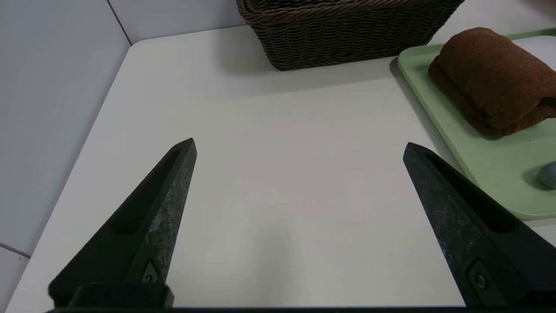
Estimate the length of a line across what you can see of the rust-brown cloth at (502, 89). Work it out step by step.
True span: about 12.8 cm
Opposite edges: (443, 47), (543, 119)
Apparent span = sqrt((543 - 443)^2 + (119 - 47)^2) = 123 px
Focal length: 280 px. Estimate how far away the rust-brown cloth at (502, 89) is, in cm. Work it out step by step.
Depth = focal length * true span / apparent span = 280 * 12.8 / 123 = 29.1 cm
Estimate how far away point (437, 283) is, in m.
0.218
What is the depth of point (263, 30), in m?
0.341
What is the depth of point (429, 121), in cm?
32.2
